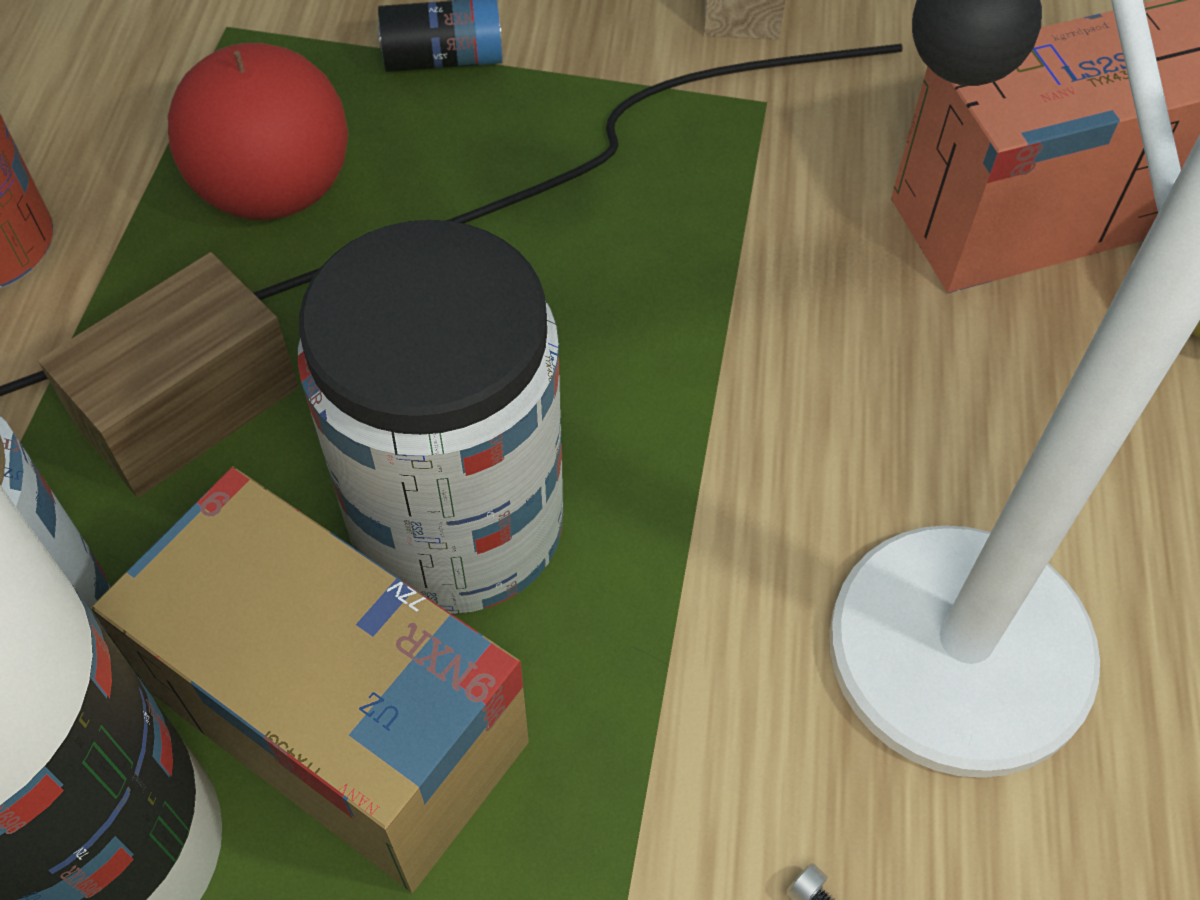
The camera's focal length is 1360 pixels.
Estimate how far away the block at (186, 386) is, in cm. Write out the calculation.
Real size ≈ 6.8 cm
Edge pixels: (129, 303), (222, 439)
Apparent size = √((222 - 129)² + (439 - 303)²) = 165 px
Distance = focal length × real size / apparent size = 1360 × 6.8 / 165 = 56.0 cm
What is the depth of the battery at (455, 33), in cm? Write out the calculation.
Real size ≈ 6.1 cm
Edge pixels: (379, 39), (499, 30)
Apparent size = √((499 - 379)² + (39 - 30)²) = 120 px
Distance = focal length × real size / apparent size = 1360 × 6.1 / 120 = 69.1 cm
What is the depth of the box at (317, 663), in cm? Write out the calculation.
Real size ≈ 14.9 cm
Edge pixels: (157, 541), (488, 794)
Apparent size = √((488 - 157)² + (794 - 541)²) = 417 px
Distance = focal length × real size / apparent size = 1360 × 14.9 / 417 = 48.6 cm
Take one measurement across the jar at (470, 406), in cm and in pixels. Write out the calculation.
Real size ≈ 8.5 cm
Edge pixels: (323, 452), (558, 379)
Apparent size = √((558 - 323)² + (452 - 379)²) = 246 px
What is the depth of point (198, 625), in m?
0.455
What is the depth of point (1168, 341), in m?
0.348
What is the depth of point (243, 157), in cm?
60.0
